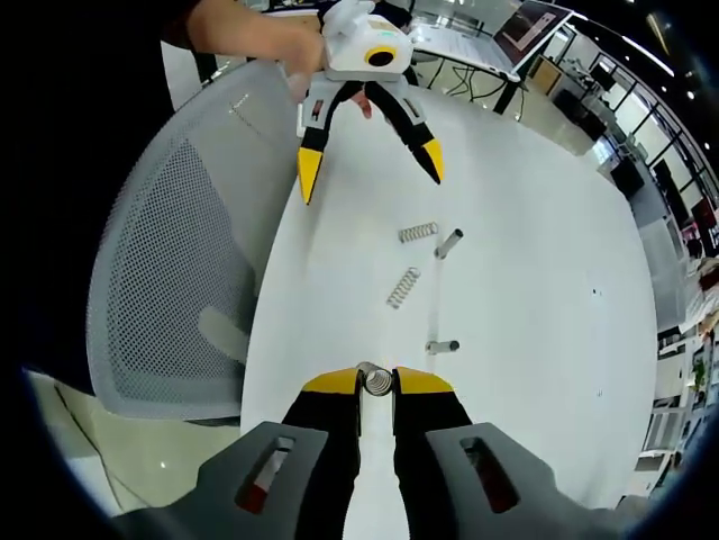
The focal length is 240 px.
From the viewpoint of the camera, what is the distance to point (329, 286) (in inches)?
10.49

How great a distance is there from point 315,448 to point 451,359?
238 mm

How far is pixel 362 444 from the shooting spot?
0.20 meters

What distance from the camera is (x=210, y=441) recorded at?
527 mm

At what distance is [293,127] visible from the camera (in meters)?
0.32

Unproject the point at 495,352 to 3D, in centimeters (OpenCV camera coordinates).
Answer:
(16.1, 11.0, 25.9)

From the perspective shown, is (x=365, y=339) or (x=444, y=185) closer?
(x=365, y=339)

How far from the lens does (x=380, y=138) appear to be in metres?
0.37

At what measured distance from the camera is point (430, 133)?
211 mm

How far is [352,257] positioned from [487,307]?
0.604 feet

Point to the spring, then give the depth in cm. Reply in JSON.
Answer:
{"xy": [375, 380], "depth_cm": 11.6}

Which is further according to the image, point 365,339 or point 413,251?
point 413,251

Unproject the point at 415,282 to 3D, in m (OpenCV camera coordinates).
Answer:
(0.054, 0.020, 0.279)

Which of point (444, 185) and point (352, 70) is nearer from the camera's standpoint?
point (352, 70)

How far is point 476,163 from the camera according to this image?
1.240ft

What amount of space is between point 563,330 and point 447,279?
0.764ft

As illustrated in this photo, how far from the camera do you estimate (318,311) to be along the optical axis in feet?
0.83

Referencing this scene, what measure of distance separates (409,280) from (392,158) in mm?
203
